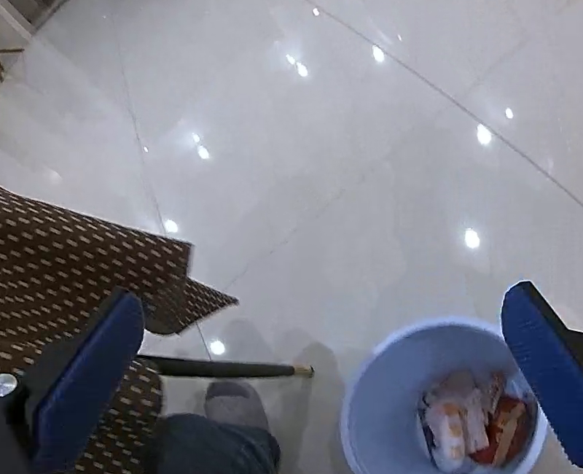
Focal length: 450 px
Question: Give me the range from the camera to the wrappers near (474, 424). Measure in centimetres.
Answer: 62.9 centimetres

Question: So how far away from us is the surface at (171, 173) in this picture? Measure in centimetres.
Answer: 140.0 centimetres

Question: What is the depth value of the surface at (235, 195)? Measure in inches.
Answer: 47.6 inches

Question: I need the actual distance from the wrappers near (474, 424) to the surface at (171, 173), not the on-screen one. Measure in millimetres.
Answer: 1134 millimetres

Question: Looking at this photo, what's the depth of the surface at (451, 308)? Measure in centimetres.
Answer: 79.7 centimetres

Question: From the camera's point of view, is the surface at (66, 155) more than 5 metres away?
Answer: No

